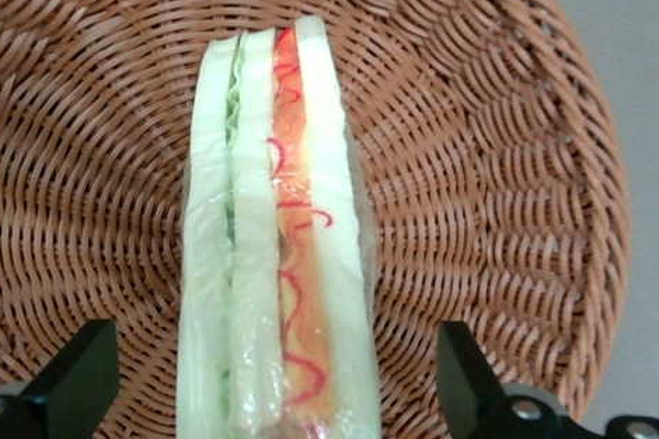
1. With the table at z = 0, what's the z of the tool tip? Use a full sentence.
The tool tip's height over the table is 8.9 centimetres.
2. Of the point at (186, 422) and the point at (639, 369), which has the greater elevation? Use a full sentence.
Of the point at (186, 422) and the point at (639, 369), the point at (186, 422) is higher.
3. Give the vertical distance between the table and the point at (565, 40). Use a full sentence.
Relative to the table, the height of the point at (565, 40) is 5.9 centimetres.
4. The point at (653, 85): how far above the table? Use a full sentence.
The point at (653, 85) is 0.0 centimetres above the table.
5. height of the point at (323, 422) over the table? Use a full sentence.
Relative to the table, the height of the point at (323, 422) is 12.9 centimetres.
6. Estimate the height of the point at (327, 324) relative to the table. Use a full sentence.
Measured up from the table, the point at (327, 324) is at 11.7 centimetres.
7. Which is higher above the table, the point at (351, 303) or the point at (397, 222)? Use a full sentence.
The one that's higher is the point at (351, 303).
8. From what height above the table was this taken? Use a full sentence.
The lens's height over the table is 24.7 centimetres.
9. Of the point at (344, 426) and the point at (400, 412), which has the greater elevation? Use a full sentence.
Of the point at (344, 426) and the point at (400, 412), the point at (344, 426) is higher.
